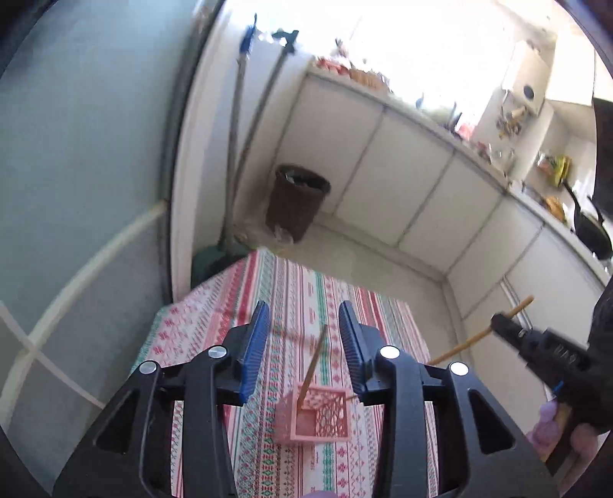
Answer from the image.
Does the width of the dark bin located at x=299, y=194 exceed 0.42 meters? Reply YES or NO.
NO
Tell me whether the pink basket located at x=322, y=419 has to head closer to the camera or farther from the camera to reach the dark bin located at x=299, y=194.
farther
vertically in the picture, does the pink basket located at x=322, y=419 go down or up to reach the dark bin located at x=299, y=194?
up
